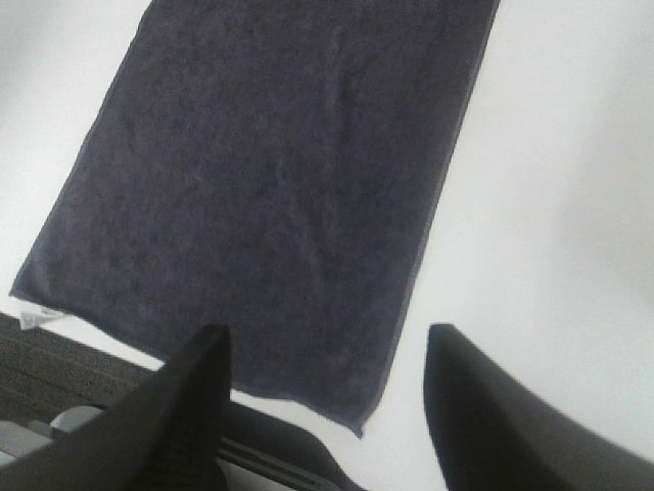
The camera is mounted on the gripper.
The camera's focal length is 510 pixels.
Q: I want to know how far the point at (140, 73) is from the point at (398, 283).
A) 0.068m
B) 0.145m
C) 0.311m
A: C)
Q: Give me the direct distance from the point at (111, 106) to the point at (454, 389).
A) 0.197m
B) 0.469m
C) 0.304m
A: B)
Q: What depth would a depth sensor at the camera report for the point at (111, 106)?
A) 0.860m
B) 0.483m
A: B)
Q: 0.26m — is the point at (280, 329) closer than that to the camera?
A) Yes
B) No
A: B)
